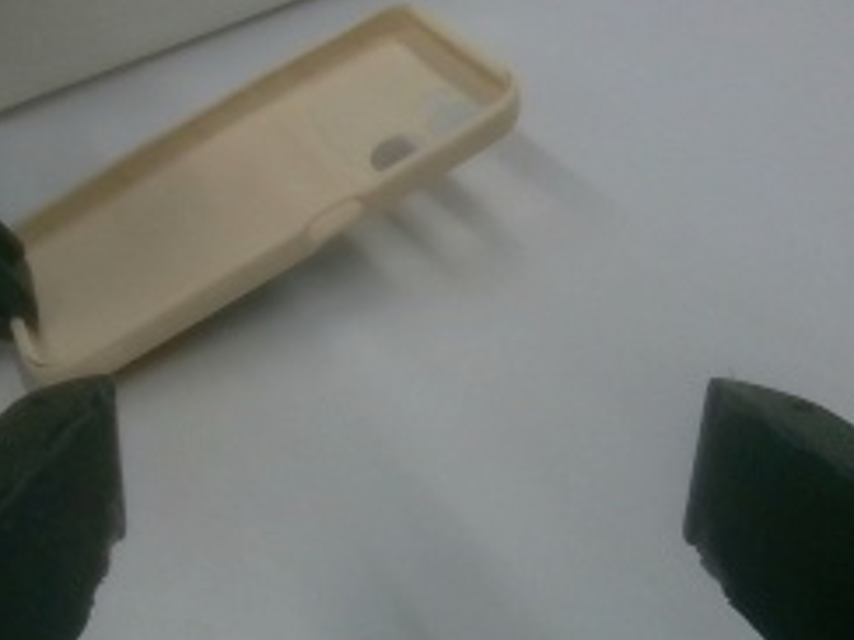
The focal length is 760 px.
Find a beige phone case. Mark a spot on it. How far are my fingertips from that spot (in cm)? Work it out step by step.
Where the fingertips would meet: pixel (394, 411), depth ≈ 11.2 cm
Beige phone case: pixel (236, 194), depth ≈ 25.8 cm
Ahead = object depth − fingertip depth = 25.8 − 11.2 = 14.6 cm
Right of the fingertips ≈ -4.2 cm
Down from the fingertips ≈ -6.5 cm
Straight-line distance = √(ahead² + right² + down²) = √(14.6² + (-4.2)² + (-6.5)²) = 16.5 cm
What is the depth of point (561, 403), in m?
0.212
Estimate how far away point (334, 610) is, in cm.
18.1
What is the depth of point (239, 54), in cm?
34.5
